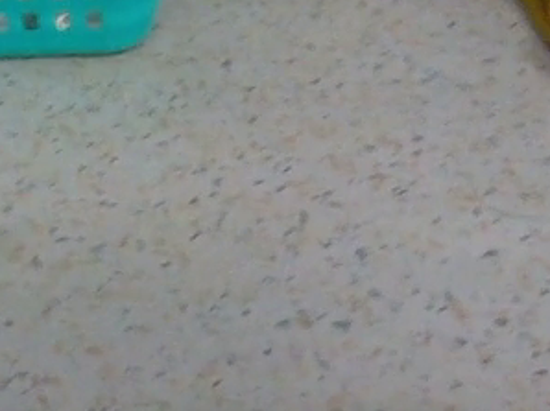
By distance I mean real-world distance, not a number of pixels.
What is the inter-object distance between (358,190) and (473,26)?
10.9 centimetres

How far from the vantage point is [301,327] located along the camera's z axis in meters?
0.184

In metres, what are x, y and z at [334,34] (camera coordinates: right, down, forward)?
(0.022, -0.065, 0.284)

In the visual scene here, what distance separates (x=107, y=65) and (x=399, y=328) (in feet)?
0.464

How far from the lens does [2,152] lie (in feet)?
0.720

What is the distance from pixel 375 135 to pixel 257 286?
7.6cm

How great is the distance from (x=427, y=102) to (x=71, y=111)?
121 mm

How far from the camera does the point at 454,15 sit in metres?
0.300

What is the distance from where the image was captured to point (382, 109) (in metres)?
0.252

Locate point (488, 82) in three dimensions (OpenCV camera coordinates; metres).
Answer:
(0.073, -0.043, 0.268)

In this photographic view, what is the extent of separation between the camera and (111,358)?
17.1cm

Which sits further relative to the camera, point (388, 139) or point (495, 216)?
point (388, 139)

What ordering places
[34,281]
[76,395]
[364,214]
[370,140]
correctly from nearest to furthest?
[76,395], [34,281], [364,214], [370,140]

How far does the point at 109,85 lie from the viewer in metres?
0.248

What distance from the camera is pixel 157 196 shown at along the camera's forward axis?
21.2 cm

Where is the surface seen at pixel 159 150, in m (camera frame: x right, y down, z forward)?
(-0.037, -0.017, 0.227)

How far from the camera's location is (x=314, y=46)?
276 millimetres

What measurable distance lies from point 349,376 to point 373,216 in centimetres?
5.6

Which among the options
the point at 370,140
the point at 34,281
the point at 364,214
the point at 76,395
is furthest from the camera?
the point at 370,140

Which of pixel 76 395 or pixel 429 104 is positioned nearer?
pixel 76 395

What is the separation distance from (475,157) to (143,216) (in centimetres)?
10.7

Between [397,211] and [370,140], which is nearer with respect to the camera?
[397,211]

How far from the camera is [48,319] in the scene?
17.6 centimetres
